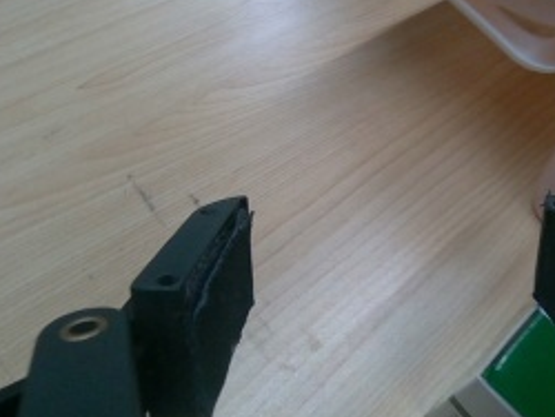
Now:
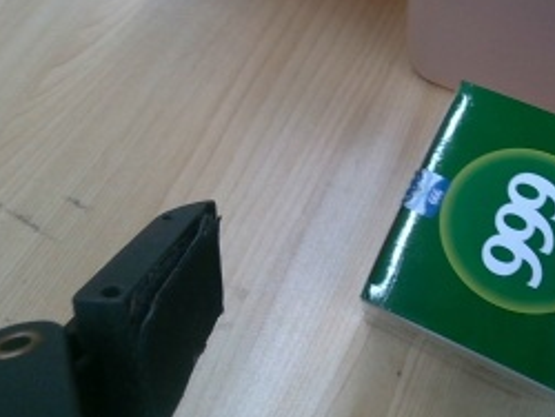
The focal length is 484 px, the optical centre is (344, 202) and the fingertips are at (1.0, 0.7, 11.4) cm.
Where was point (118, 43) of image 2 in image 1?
[284, 90]
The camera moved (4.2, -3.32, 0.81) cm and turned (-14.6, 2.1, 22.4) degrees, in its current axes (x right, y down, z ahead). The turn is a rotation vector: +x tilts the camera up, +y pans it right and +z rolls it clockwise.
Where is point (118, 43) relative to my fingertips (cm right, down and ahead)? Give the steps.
In image 1: (284, 90)
Lens distortion: small
With the camera's turn undone = (284, 90) rotated by (14.6, -2.1, -22.4) degrees = (193, -10)
Parallax in x = 193 - 118 = 75 px
Pixels from centre = 193 - 344 = -151 px
Depth = (focal length × move right - pixels from centre × move ahead) / parallax = (484 × 4.2 - (-151) × 0.81) / 75 = (2032.8 - (-122.31)) / 75 = 2155.11 / 75 = 28.7 cm
Right of the camera = (x - centre x) × depth / focal length = (118 - 344) × 28.7 / 484 = -13.4 cm
Down from the camera = (y - centre y) × depth / focal length = (43 - 202) × 28.7 / 484 = -9.4 cm
From the fingertips = (right, down, depth) - fingertips = (-13.4, -9.4, 28.7) - (1.0, 0.7, 11.4) = (-14.4, -10.1, 17.3) cm
Between the fingers? no
